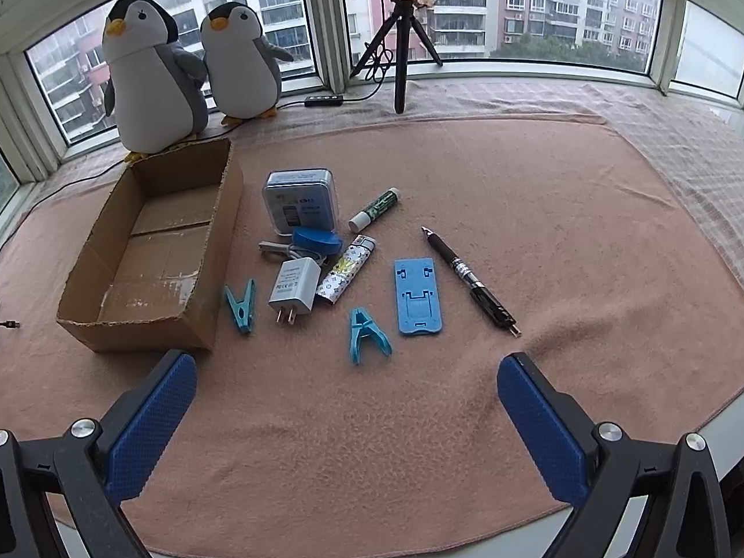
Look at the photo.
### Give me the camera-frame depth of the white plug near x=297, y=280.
Approximately 30.8 centimeters

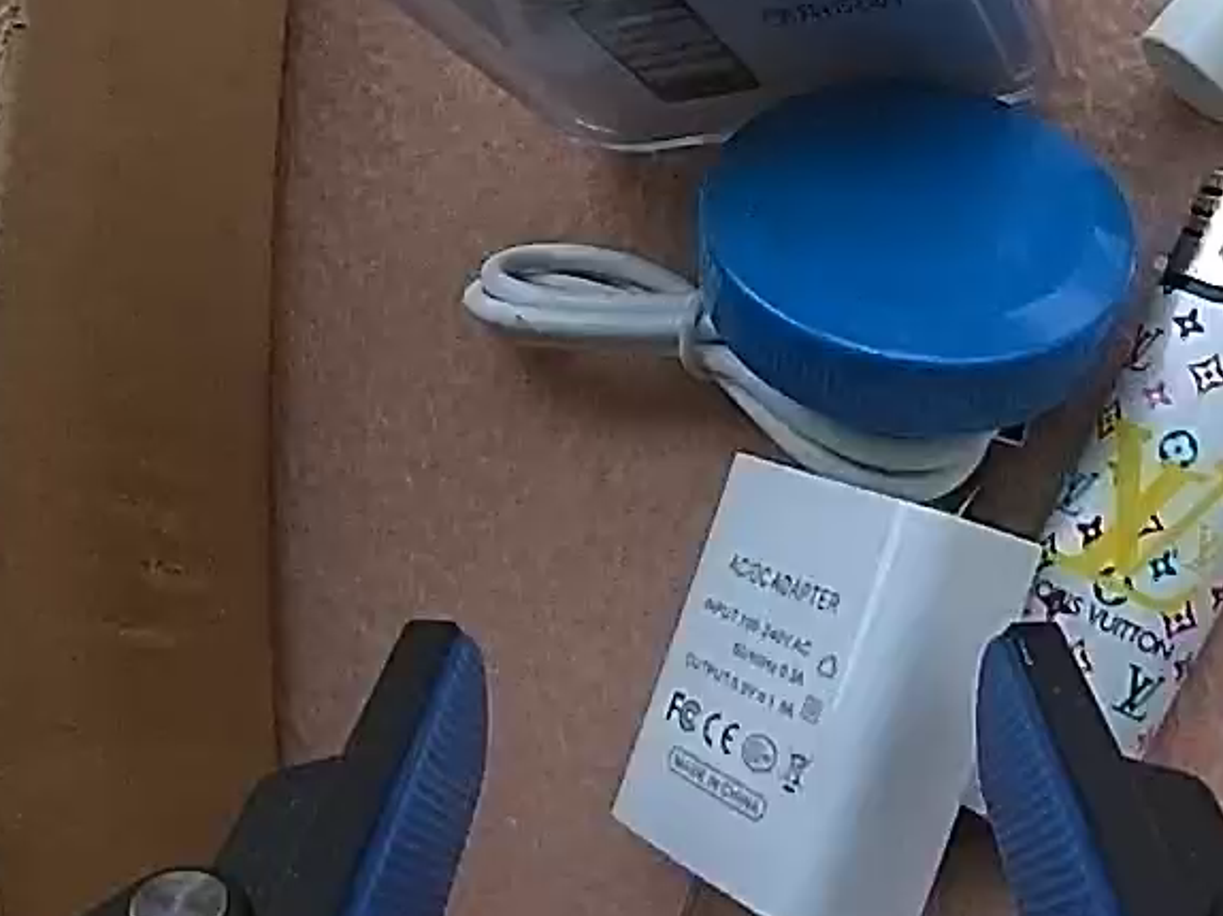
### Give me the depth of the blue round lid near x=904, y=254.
Approximately 14.1 centimeters

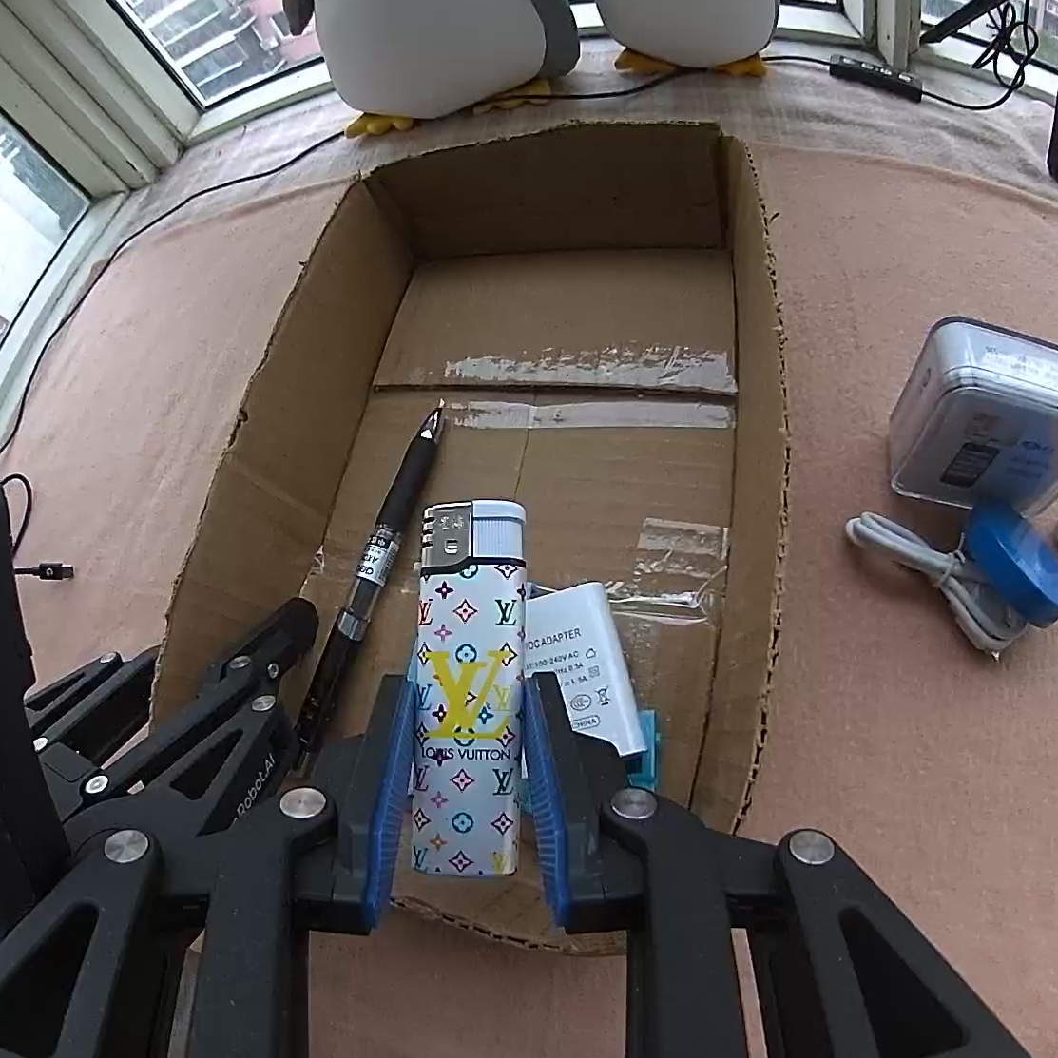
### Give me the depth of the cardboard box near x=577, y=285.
Approximately 23.3 centimeters

